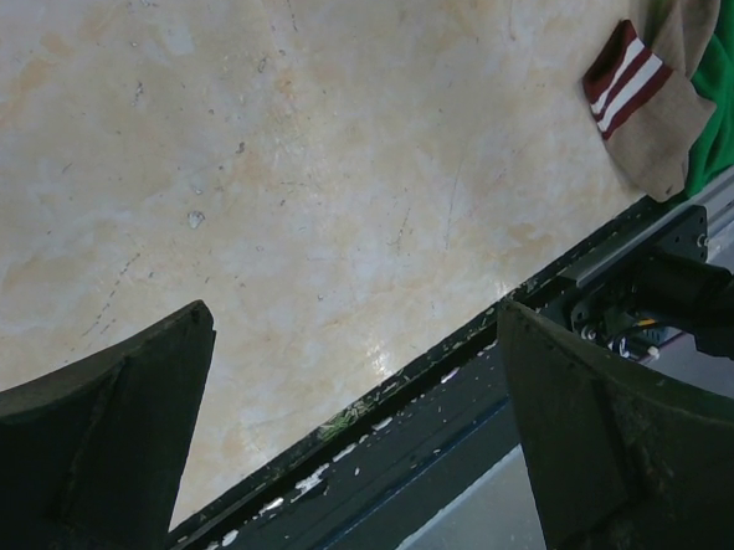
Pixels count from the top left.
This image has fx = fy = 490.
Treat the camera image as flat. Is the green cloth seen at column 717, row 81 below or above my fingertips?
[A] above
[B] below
[A] above
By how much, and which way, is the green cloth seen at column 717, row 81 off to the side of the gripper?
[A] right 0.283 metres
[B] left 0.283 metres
[A] right 0.283 metres
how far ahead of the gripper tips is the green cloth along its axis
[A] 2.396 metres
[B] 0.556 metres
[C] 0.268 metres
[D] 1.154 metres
[C] 0.268 metres
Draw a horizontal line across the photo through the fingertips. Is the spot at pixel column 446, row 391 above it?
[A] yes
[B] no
[B] no
